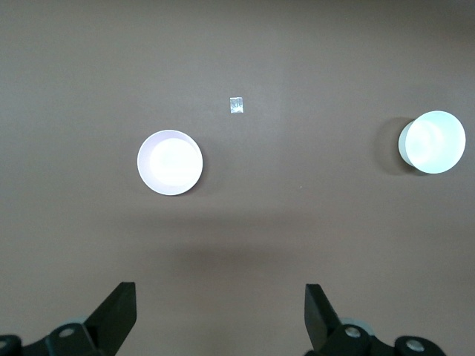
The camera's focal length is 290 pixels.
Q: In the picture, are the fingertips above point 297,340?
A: Yes.
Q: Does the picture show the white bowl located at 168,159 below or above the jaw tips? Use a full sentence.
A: In the picture, the white bowl located at 168,159 is above the jaw tips.
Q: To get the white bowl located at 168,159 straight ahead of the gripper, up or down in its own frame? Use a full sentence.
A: In the gripper frame, the vertical direction toward the white bowl located at 168,159 is up.
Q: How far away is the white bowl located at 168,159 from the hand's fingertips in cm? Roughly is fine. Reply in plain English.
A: Straight-line range from the fingertips to the white bowl located at 168,159: 44 cm.
